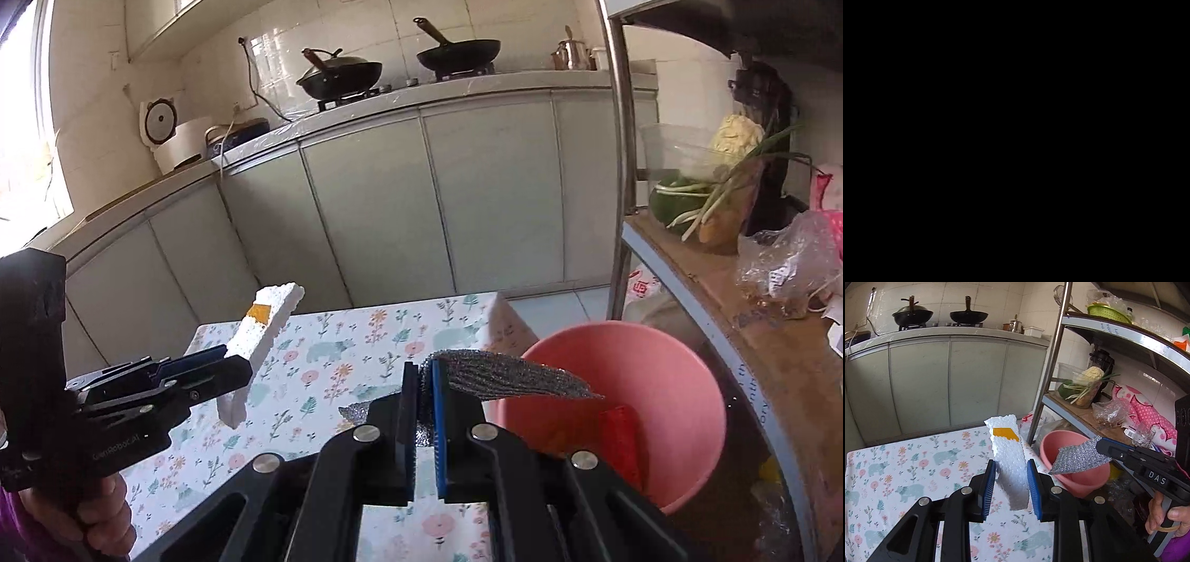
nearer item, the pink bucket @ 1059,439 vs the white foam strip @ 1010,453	white foam strip
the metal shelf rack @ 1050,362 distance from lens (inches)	23.6
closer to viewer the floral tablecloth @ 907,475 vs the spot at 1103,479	floral tablecloth @ 907,475
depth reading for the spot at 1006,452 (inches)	5.1
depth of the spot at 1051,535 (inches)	7.3
